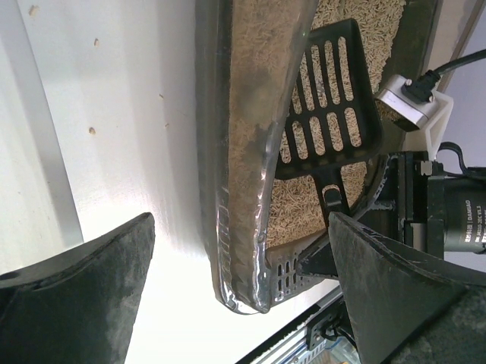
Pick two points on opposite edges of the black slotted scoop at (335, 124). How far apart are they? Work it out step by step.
Actual size ~ 12.9 cm
Edges: (318, 192), (359, 32)
Size in pixels = sqrt((359 - 318)**2 + (192 - 32)**2) = 165 px
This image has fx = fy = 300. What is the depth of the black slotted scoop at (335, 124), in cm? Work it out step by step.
Depth = focal length * actual size / size in pixels = 300 * 12.9 / 165 = 23.5 cm
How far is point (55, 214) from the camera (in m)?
0.197
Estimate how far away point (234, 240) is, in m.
0.213
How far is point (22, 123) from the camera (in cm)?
16.9
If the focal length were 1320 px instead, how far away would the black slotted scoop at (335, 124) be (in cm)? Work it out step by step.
Depth = focal length * actual size / size in pixels = 1320 * 12.9 / 165 = 103.2 cm
